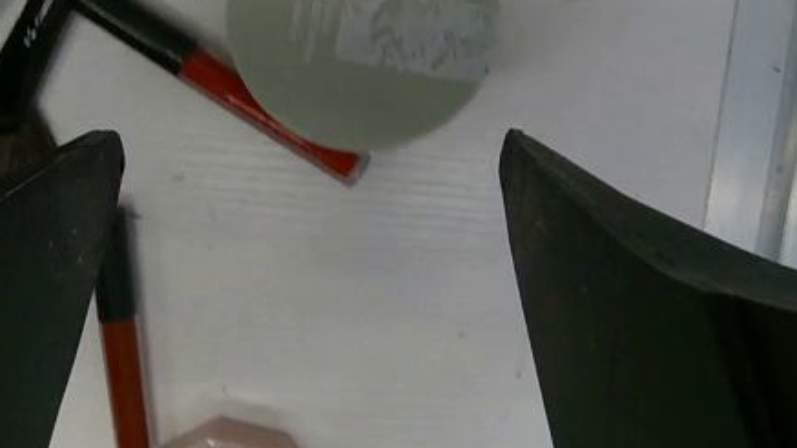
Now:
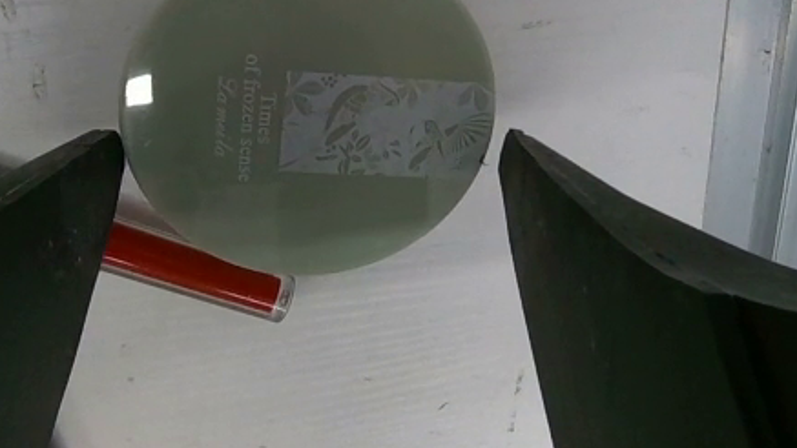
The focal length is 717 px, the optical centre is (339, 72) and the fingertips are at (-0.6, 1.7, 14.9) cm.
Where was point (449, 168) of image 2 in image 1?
[461, 71]
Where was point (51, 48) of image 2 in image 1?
out of view
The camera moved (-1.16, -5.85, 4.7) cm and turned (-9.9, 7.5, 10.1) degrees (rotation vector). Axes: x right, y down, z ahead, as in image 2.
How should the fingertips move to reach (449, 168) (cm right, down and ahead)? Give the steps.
Same point in image 1: (461, 71)
Lens distortion: small
With the camera's turn undone = (461, 71) rotated by (9.9, -7.5, -10.1) degrees = (354, -66)
Shift in y = -66 - 168 = -234 px
Pixels from centre = -66 - 72 = -138 px
Depth = (focal length * move down - pixels from centre * move ahead) / shift = (717 * (-5.85) - (-138) * 4.7) / (-234) = (-4194.45 - (-648.6)) / (-234) = -3545.85 / (-234) = 15.2 cm
Right of the camera = (x - centre x) * depth / focal length = (449 - 339) * 15.2 / 717 = 2.3 cm
Down from the camera = (y - centre y) * depth / focal length = (168 - 72) * 15.2 / 717 = 2.0 cm
Offset = (right, down, depth) - fingertips = (2.3, 2.0, 15.2) - (-0.6, 1.7, 14.9) = (2.9, 0.3, 0.3) cm
If I closed now, would that point be between the fingertips? maybe
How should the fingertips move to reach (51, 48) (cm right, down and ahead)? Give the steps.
Same point in image 1: out of view, so can't triangulate
Depth ≈ 16.1 cm
Right of the camera = (x - centre x) * depth / focal length = (51 - 339) * 16.1 / 717 = -6.5 cm
Down from the camera = (y - centre y) * depth / focal length = (48 - 72) * 16.1 / 717 = -0.5 cm
Offset = (right, down, depth) - fingertips = (-6.5, -0.5, 16.1) - (-0.6, 1.7, 14.9) = (-5.9, -2.2, 1.2) cm
If I closed now, would that point be between the fingertips? no
